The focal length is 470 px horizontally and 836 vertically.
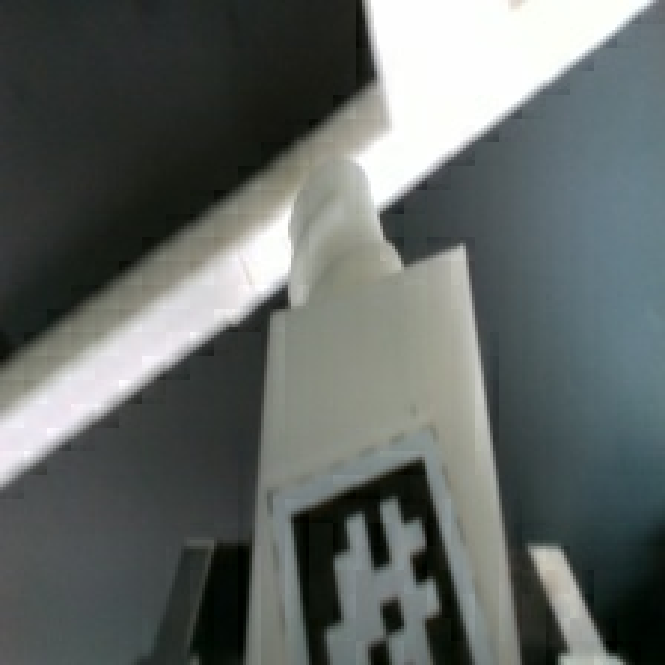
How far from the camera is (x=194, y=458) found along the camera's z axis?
0.954ft

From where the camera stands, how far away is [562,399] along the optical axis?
32.1 centimetres

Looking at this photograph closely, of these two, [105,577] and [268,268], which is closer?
[268,268]

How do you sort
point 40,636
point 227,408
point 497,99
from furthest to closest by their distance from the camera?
point 40,636 > point 227,408 > point 497,99

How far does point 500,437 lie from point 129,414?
23.9cm

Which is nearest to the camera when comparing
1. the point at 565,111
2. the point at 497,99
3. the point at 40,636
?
the point at 497,99

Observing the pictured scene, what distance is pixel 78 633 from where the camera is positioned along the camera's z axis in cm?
33.2

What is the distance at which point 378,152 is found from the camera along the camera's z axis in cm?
21.0

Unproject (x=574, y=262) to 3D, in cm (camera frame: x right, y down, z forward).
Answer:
(14.2, -2.2, 28.2)

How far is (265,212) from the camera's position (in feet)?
0.712

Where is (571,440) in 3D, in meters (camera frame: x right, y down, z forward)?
(0.168, 0.046, 0.337)

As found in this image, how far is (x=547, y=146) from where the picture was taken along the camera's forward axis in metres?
0.252

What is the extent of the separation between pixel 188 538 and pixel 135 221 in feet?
0.445

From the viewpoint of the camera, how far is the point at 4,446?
23.7 cm

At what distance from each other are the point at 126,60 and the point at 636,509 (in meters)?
0.403

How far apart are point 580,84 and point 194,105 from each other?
193 millimetres

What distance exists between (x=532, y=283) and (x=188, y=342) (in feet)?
0.651

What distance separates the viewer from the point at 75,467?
28.0 centimetres

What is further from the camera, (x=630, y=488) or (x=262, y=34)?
(x=630, y=488)

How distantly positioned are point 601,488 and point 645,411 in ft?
0.153

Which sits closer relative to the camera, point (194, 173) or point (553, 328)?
point (194, 173)

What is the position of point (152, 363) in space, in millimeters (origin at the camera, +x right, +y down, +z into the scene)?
(-91, 10, 232)

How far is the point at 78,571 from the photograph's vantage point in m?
0.311
